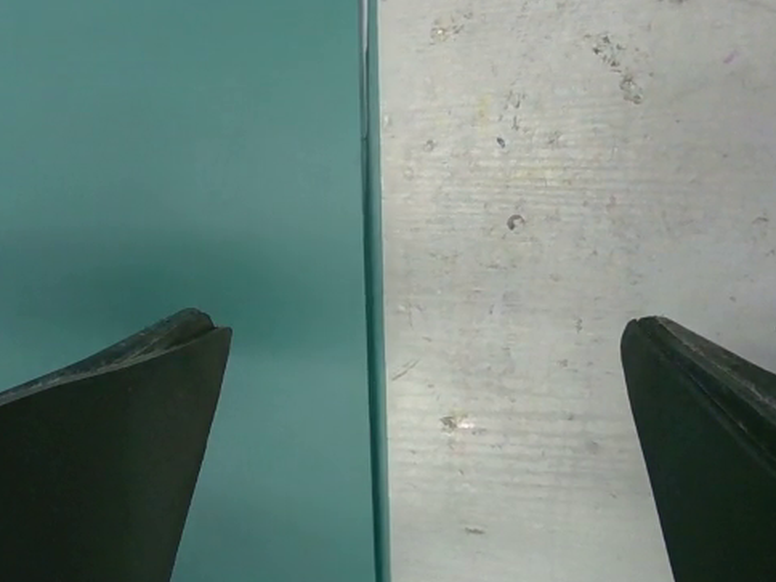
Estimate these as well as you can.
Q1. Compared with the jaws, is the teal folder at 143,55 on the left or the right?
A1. Looks like left.

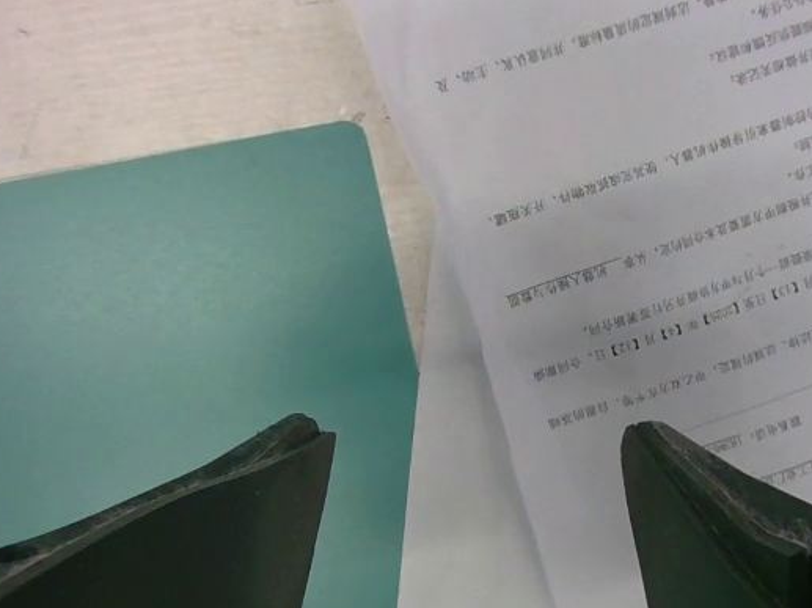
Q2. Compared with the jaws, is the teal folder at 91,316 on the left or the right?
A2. Looks like left.

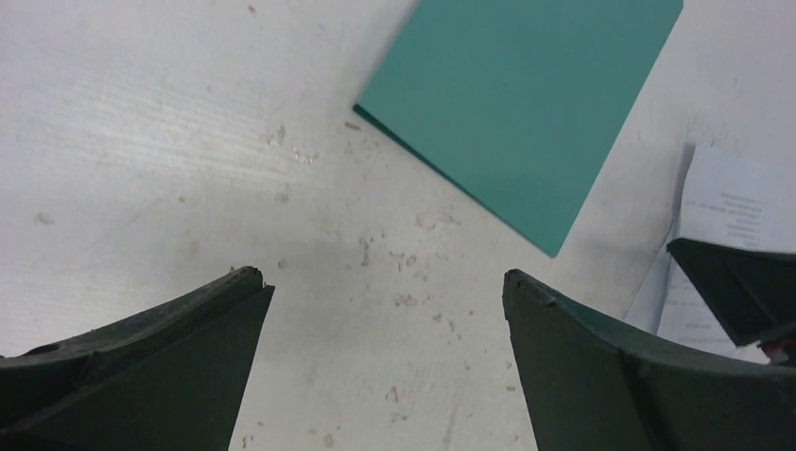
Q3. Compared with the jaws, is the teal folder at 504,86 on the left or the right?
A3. Looks like right.

